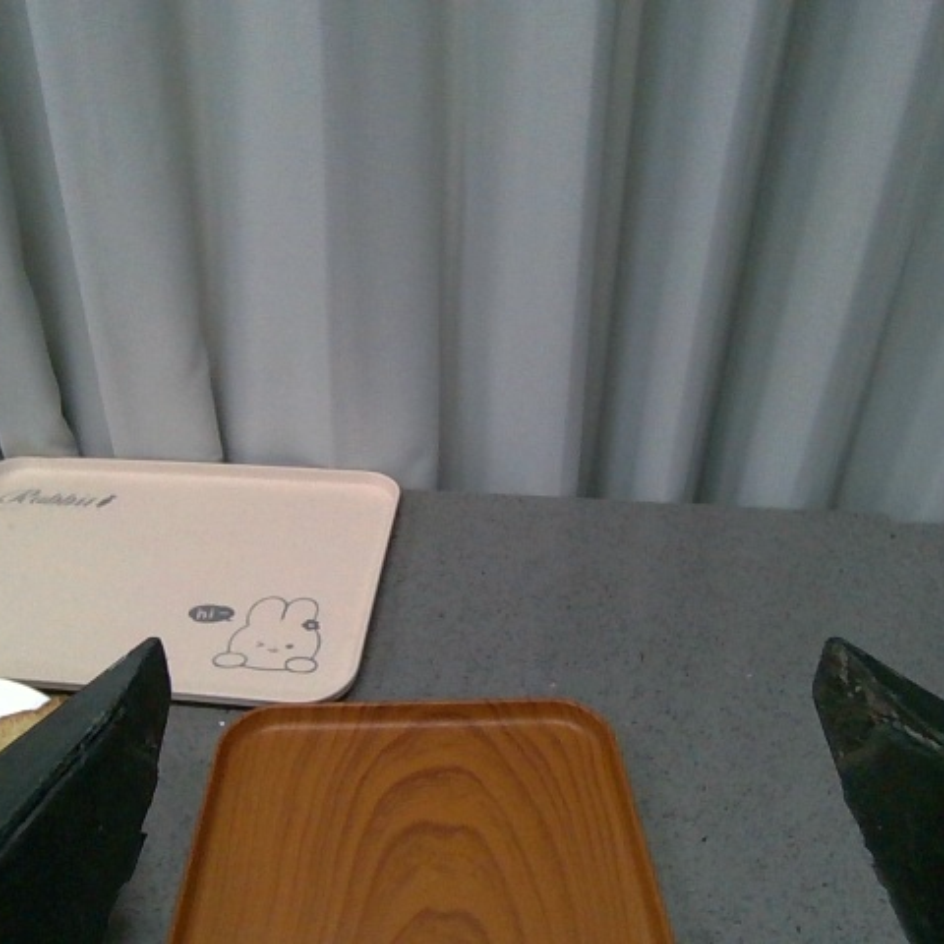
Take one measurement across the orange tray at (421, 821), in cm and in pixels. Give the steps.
True span: about 22.5 cm
Opposite edges: (199, 822), (638, 822)
Span in pixels = 638 - 199 = 439 px
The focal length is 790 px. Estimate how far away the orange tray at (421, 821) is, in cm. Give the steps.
Distance = focal length * true span / span in pixels = 790 * 22.5 / 439 = 40.5 cm
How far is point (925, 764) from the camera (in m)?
0.080
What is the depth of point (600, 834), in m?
0.397
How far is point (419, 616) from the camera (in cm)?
55.1
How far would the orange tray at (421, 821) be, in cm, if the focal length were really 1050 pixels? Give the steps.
Distance = focal length * true span / span in pixels = 1050 * 22.5 / 439 = 53.8 cm
